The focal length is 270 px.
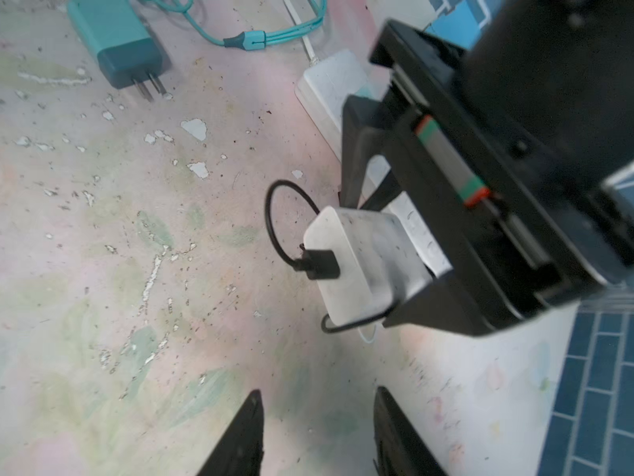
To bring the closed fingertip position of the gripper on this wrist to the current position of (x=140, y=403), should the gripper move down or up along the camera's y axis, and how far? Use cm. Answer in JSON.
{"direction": "down", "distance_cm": 5.8}

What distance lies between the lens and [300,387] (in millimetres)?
244

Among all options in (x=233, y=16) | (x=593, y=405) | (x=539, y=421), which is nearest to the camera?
(x=233, y=16)

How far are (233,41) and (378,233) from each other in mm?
241

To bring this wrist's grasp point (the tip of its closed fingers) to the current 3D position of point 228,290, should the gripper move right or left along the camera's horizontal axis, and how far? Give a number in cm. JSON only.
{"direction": "left", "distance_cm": 7.6}

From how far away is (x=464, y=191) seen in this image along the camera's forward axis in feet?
0.27

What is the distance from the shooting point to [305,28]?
291mm

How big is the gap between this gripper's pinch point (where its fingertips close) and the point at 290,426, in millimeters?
176

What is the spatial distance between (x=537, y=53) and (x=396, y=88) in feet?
0.15

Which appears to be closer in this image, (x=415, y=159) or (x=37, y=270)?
(x=415, y=159)

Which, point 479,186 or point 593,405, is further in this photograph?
point 593,405

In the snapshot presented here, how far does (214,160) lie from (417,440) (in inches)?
9.39

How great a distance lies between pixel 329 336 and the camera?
0.27 meters

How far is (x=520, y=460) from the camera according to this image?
0.38m

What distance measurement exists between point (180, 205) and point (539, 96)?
229 millimetres

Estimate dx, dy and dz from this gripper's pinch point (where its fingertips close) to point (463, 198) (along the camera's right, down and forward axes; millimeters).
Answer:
(45, -65, -12)

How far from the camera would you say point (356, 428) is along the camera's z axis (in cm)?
26.3

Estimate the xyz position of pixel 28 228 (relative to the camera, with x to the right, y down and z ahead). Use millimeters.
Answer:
(-193, -6, 175)

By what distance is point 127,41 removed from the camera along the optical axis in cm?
19.8

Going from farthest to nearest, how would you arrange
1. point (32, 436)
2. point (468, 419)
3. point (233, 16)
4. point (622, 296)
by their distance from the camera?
1. point (622, 296)
2. point (468, 419)
3. point (233, 16)
4. point (32, 436)

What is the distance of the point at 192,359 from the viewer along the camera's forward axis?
8.14 inches

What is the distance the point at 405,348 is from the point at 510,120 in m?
0.28

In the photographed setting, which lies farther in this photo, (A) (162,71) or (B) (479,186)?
(A) (162,71)

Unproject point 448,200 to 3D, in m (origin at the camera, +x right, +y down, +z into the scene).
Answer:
(0.041, -0.011, 0.085)

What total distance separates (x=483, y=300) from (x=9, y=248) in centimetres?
26.4

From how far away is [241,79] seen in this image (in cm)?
26.9

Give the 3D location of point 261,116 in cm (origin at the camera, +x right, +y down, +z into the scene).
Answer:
(-5.6, -11.4, 27.2)
